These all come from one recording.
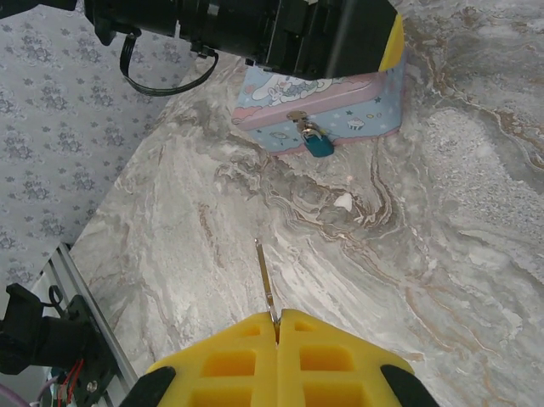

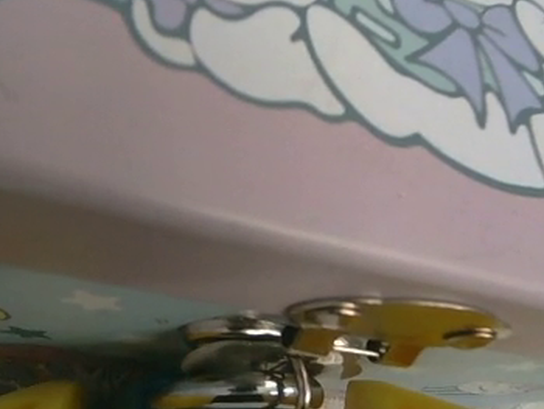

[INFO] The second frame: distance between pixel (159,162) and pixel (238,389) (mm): 43
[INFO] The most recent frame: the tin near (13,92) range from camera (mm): 36
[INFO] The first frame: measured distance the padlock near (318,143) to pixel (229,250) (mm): 164
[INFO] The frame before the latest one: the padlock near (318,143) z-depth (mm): 359
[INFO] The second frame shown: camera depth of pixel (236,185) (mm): 41
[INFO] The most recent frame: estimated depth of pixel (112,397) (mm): 102
